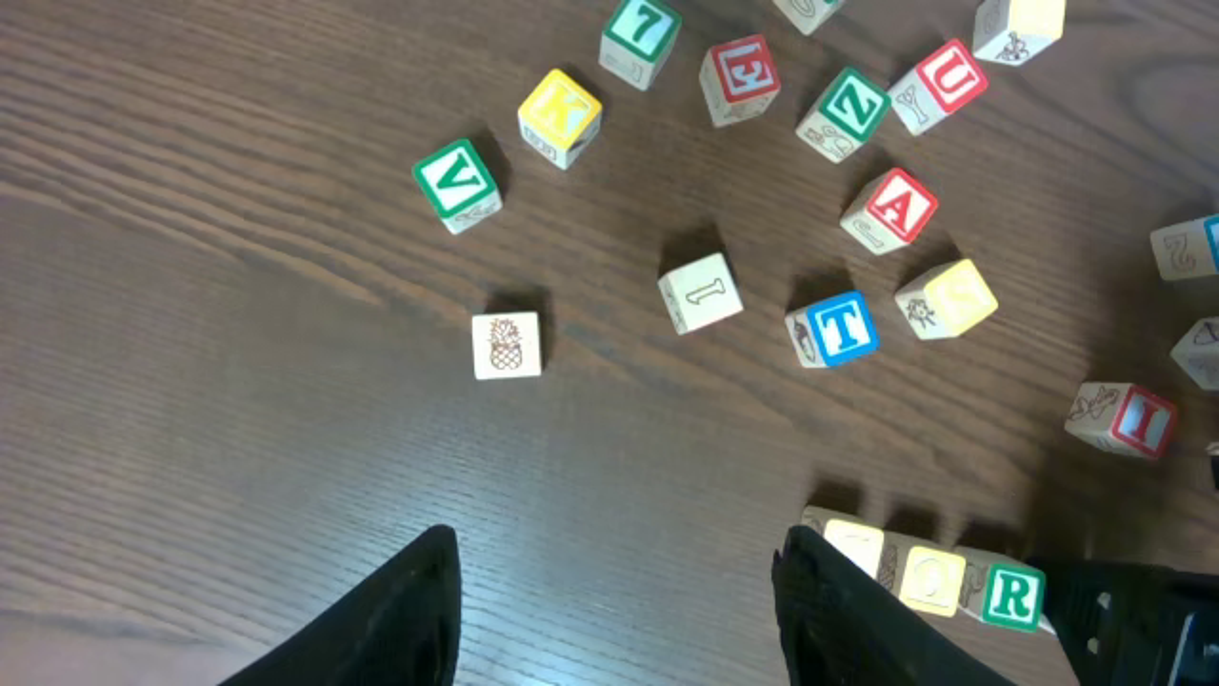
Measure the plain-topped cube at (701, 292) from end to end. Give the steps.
True size ≈ 3.4 cm
Endpoints: (666, 306), (732, 281)
Apparent size = √((732 - 666)² + (306 - 281)²) = 71 px
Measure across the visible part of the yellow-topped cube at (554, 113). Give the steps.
True size ≈ 3.4 cm
Endpoints: (532, 95), (587, 142)
Apparent size = √((587 - 532)² + (142 - 95)²) = 72 px
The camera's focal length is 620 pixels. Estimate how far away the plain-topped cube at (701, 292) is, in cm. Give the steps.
Depth = focal length · true size / apparent size = 620 · 3.4 / 71 = 29.7 cm
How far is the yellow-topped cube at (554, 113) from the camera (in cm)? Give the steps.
Depth = focal length · true size / apparent size = 620 · 3.4 / 72 = 29.3 cm
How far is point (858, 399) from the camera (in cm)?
33.3
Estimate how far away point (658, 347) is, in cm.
32.5
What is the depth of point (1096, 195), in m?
0.350
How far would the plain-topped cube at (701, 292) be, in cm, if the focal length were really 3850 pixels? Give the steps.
Depth = focal length · true size / apparent size = 3850 · 3.4 / 71 = 184.4 cm
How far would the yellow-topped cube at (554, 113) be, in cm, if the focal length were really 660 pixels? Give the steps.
Depth = focal length · true size / apparent size = 660 · 3.4 / 72 = 31.2 cm
